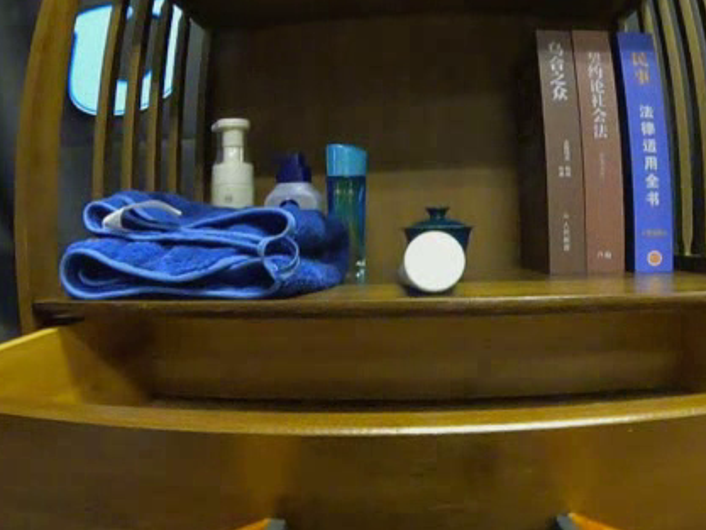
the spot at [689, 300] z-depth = 10.8 inches
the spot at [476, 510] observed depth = 5.2 inches
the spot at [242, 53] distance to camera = 25.8 inches
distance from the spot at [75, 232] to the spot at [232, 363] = 28.8 inches
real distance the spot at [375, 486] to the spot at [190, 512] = 2.2 inches
